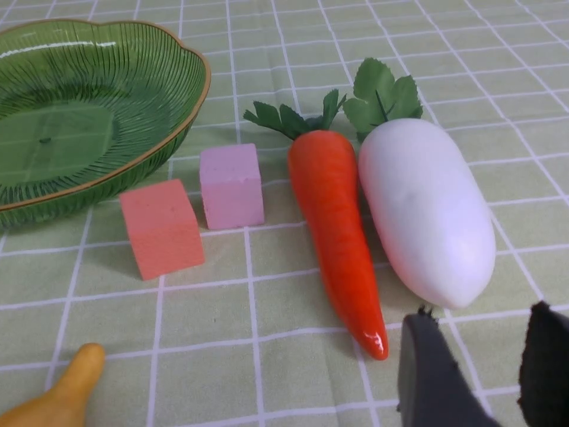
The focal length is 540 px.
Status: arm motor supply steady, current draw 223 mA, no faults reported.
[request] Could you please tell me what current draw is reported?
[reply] 223 mA
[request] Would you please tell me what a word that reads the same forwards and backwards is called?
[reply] It is called a palindrome.
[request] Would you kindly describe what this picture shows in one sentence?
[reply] A red chili- or carrot-like toy vegetable and a white radish-like one lie on a green checked cloth with two blocks, a green dish and part of a yellow-orange object, while dark gripper tips show at the lower right.
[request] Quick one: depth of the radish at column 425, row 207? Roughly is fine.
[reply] roughly 0.28 m
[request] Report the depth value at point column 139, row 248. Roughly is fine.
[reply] roughly 0.29 m
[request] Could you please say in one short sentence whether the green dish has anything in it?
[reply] The visible part of the green dish is empty.
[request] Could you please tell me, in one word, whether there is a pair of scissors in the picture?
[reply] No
